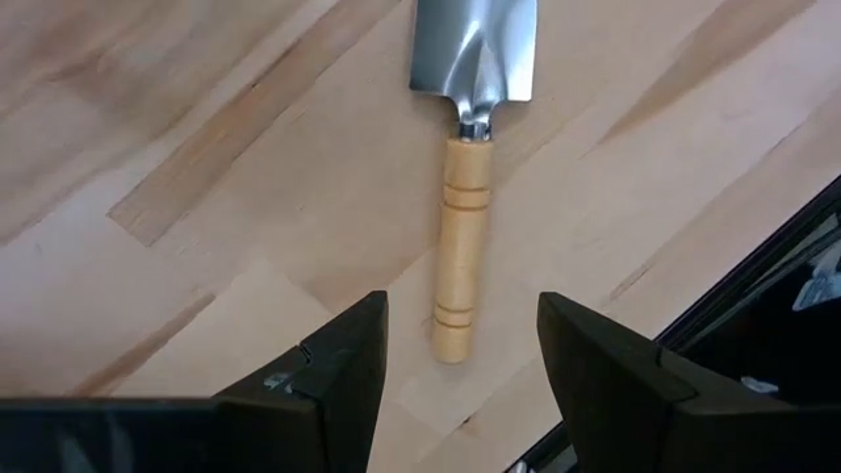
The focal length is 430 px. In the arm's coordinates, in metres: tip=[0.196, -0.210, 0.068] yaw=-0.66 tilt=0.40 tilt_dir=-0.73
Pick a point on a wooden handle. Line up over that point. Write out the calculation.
Wooden handle: pixel (463, 224)
Where the gripper would land: (384, 232)
Error right in the picture ≈ 0.027 m
Error up in the picture ≈ 0.004 m
Picture right, in the arm's axes = (cos(yaw), sin(yaw)) = (cos(-0.66), sin(-0.66)) = (0.790, -0.613)
Picture up, in the arm's axes = (-sin(yaw), cos(yaw)) = (0.613, 0.790)
Move = error right × picture right + error up × picture up = 0.027 × (0.790, -0.613) + 0.004 × (0.613, 0.790) = (0.024, -0.013) m
New position = tip + move = (0.196, -0.210) + (0.024, -0.013) = (0.220, -0.223) m
Distance to move = √(0.024² + (-0.013)²) = 0.027 m
Already lined up (within 0.02 m)? 0.027 ≥ 0.02, so no
